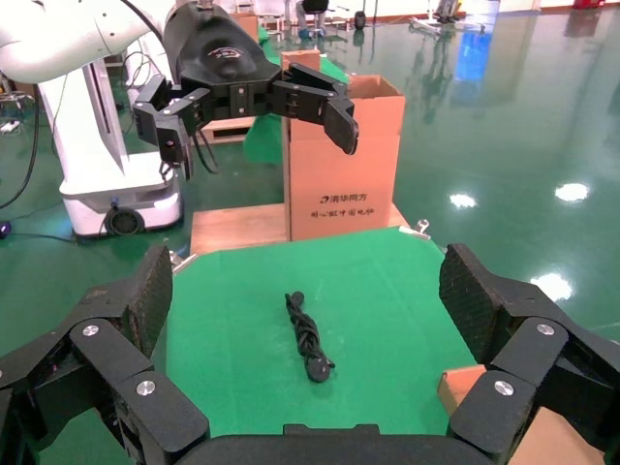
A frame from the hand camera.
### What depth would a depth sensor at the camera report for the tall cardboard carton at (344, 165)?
1.61 m, roughly.

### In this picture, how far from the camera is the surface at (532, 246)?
It's 2.05 m away.

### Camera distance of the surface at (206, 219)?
The surface at (206, 219) sits about 2.33 m away.

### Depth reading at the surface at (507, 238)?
Estimated at 2.11 m.

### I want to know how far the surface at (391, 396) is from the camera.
Depth: 0.65 m.

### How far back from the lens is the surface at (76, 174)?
Depth: 2.11 m.

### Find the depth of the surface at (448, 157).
That's 2.86 m.

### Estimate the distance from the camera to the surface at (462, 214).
Somewhere near 2.30 m.

